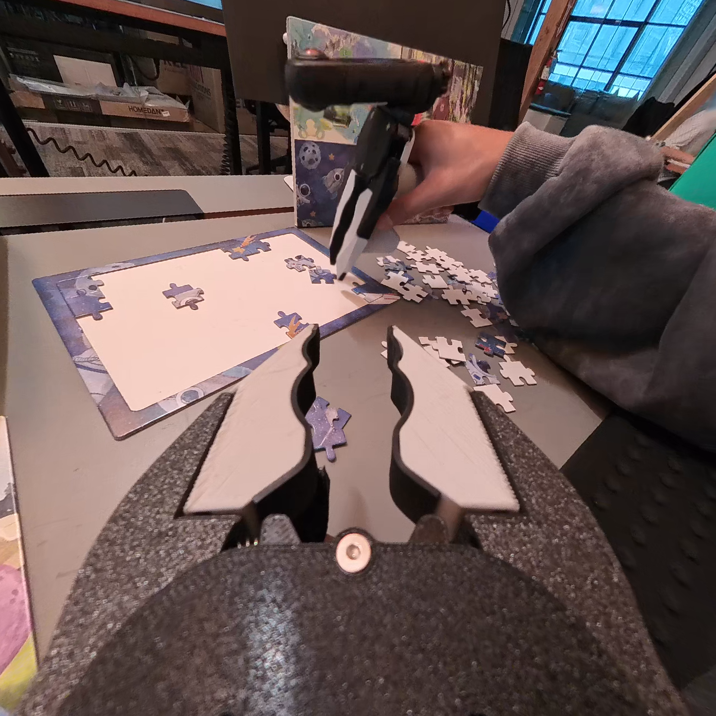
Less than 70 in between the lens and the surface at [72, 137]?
No
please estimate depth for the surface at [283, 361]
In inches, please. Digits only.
4.2
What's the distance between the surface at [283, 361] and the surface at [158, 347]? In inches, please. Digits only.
8.0
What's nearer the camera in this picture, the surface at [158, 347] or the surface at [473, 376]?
surface at [158, 347]
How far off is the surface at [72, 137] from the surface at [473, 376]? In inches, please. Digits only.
143.2
